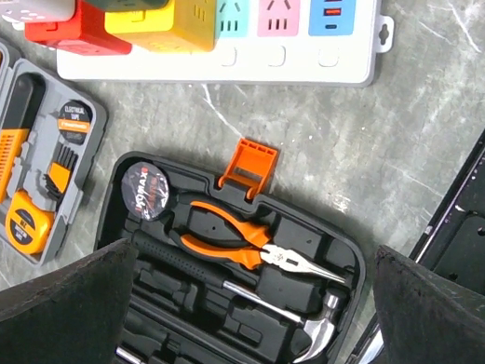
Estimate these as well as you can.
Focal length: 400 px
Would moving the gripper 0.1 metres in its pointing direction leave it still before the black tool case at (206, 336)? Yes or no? no
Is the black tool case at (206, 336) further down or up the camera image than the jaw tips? In the camera image, the black tool case at (206, 336) appears further down.
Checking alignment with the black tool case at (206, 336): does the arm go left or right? For the black tool case at (206, 336), it's left.
